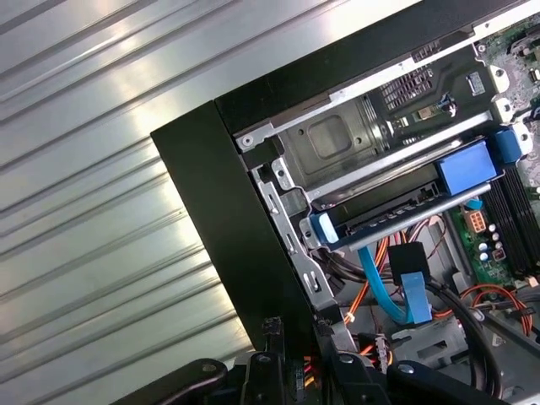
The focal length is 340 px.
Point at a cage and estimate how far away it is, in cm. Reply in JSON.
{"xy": [337, 147], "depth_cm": 33.0}
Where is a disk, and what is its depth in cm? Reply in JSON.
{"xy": [393, 205], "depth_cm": 18.4}
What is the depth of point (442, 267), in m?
0.34
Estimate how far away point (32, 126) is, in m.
0.34
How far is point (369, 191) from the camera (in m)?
0.18
